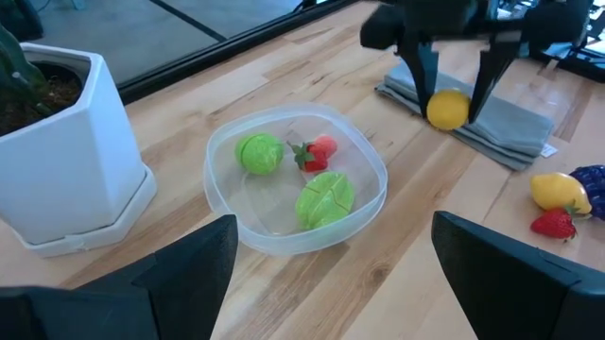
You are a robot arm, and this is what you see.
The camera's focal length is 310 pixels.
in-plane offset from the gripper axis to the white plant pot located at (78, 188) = 192 millimetres to the left / 39 millimetres down.
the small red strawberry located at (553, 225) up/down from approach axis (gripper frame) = 103 millimetres down.
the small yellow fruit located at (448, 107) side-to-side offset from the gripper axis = 133 millimetres to the right.
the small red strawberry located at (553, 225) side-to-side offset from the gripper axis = 247 millimetres to the right.
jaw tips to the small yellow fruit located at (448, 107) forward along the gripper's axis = 215 millimetres.
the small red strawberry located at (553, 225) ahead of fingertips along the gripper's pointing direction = 182 millimetres.
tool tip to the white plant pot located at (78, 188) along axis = 126 millimetres.
